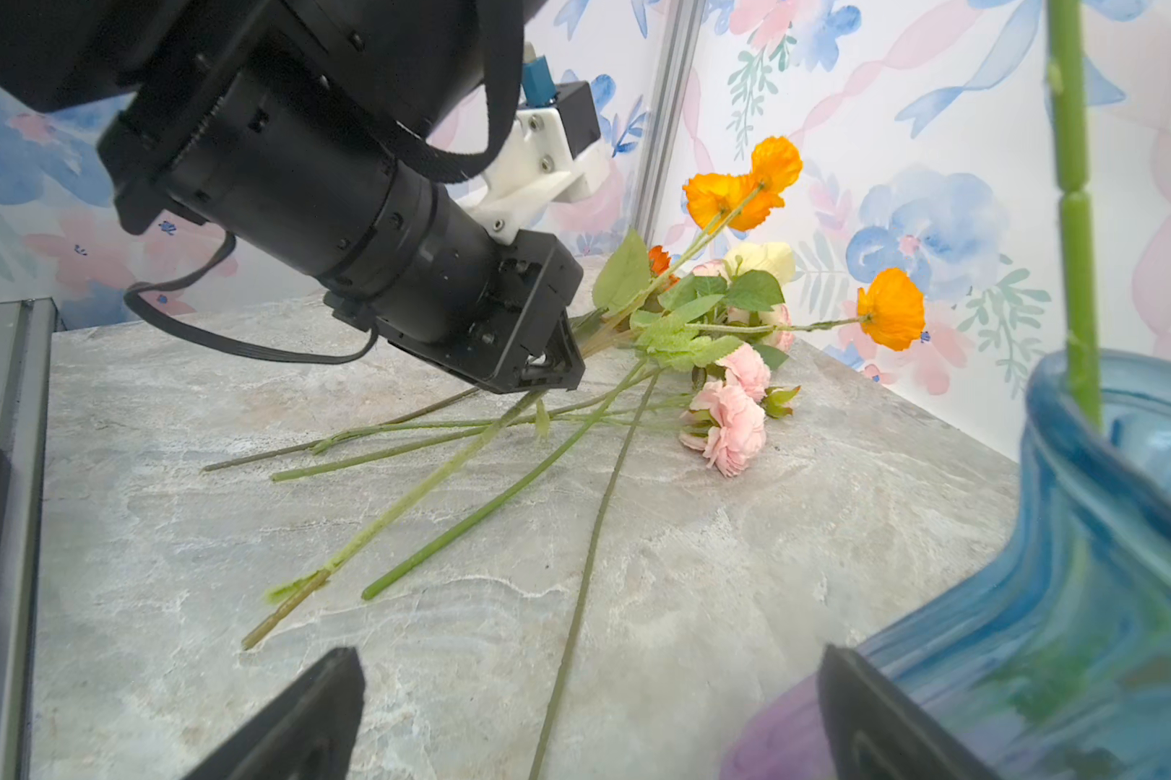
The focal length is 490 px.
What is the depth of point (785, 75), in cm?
61.2
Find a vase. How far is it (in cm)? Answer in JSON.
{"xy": [1117, 664], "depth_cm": 8.9}
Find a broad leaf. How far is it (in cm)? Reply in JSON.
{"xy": [625, 276], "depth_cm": 53.0}
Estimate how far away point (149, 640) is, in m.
0.239
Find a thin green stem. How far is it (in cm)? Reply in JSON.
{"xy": [578, 616], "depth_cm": 28.3}
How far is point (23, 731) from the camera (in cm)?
20.5
